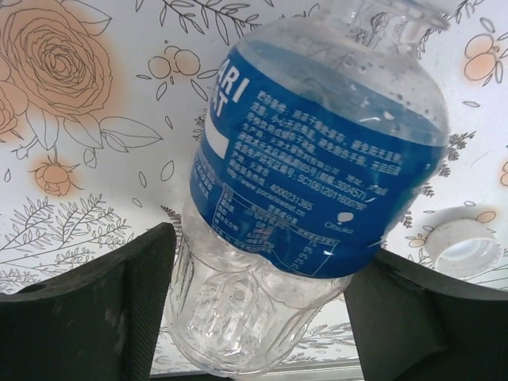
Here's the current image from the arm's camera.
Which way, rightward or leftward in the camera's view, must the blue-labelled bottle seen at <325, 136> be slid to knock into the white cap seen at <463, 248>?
rightward
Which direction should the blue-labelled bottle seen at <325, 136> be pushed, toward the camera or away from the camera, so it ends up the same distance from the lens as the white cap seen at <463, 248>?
away from the camera
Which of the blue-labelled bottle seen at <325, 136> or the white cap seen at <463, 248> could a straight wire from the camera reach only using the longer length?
the white cap
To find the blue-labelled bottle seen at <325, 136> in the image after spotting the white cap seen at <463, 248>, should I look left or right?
left
